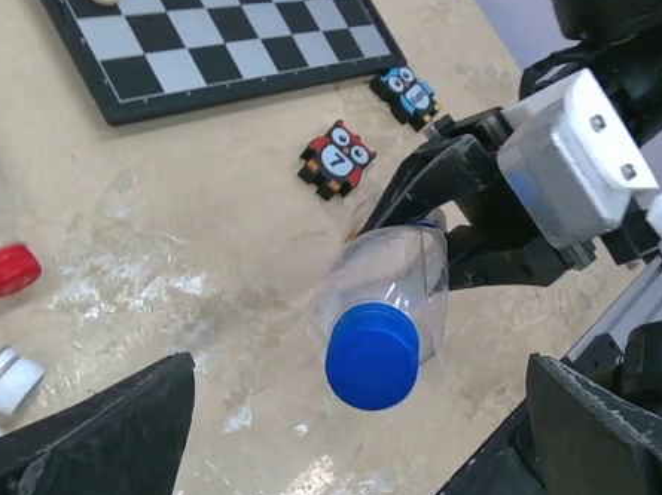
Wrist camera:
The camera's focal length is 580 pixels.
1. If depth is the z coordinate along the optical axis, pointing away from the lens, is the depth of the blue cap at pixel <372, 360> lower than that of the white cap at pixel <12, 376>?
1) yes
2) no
1) yes
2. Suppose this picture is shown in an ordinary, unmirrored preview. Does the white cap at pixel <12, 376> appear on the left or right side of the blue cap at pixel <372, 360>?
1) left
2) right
1) left
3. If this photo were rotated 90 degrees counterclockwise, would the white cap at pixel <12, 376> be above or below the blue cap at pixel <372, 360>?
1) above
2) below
2) below
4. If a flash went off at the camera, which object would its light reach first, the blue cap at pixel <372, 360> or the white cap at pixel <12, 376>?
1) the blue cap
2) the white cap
1) the blue cap
